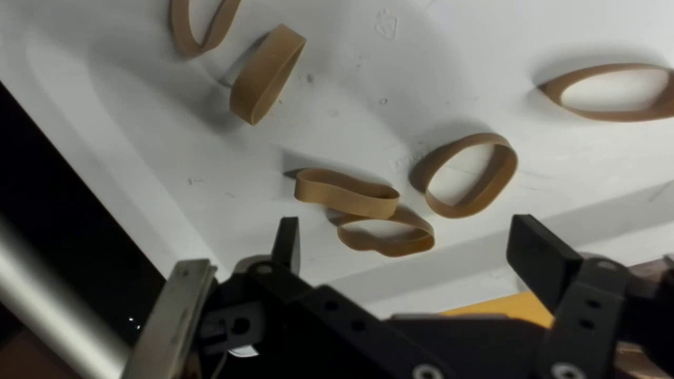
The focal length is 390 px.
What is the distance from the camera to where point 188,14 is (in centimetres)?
18.1

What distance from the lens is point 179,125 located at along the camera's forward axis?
0.210 m

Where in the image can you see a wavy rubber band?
[392,250]

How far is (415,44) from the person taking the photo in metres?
0.174

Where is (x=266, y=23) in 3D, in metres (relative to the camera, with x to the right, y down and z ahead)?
(-0.032, -0.077, 0.179)

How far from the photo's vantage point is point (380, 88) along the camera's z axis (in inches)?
7.32

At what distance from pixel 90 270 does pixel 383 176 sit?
21.6cm

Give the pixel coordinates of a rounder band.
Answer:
(497, 173)

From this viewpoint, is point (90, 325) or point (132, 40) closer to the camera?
point (132, 40)

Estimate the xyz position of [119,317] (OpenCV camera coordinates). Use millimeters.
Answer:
(-162, 96, 290)

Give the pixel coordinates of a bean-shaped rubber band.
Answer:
(342,197)

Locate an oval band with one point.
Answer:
(650, 111)

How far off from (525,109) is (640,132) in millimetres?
53

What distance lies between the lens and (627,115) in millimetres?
175

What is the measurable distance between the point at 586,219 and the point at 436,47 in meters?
0.120

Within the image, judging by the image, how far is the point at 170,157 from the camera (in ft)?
0.722

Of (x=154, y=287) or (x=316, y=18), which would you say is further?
(x=154, y=287)

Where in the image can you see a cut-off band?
(180, 26)

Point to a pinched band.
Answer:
[265,73]

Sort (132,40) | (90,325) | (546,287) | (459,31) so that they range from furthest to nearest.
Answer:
(90,325)
(132,40)
(459,31)
(546,287)

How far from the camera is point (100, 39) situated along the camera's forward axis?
0.636ft

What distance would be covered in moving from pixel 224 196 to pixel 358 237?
0.082m

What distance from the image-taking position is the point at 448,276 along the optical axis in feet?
0.754
